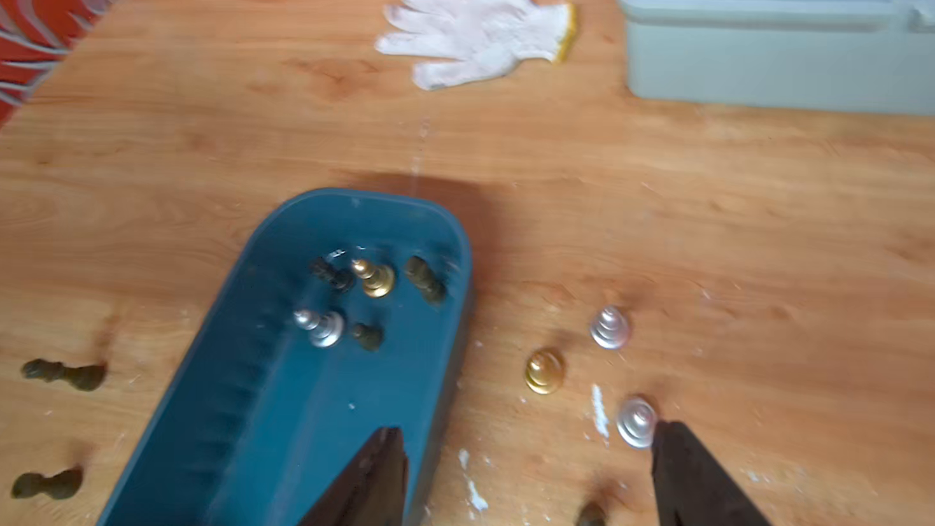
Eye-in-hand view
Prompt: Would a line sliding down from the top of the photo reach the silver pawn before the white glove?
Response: No

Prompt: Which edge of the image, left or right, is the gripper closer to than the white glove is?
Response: Right

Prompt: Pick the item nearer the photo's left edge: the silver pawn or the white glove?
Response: The white glove

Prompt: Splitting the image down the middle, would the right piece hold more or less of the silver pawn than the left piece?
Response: More

